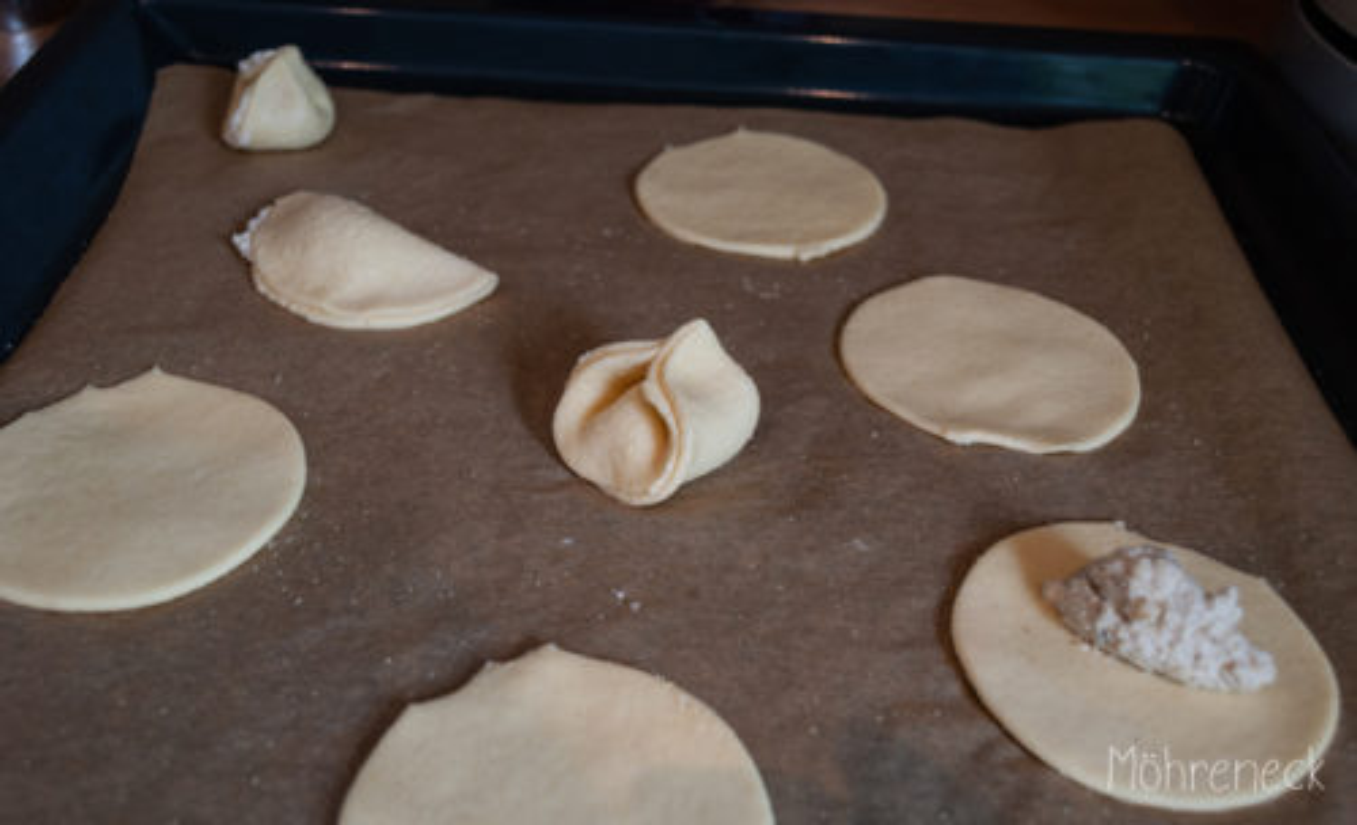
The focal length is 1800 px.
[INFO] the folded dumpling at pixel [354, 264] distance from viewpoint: 53 centimetres
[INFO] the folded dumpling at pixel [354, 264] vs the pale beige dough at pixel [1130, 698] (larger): the pale beige dough
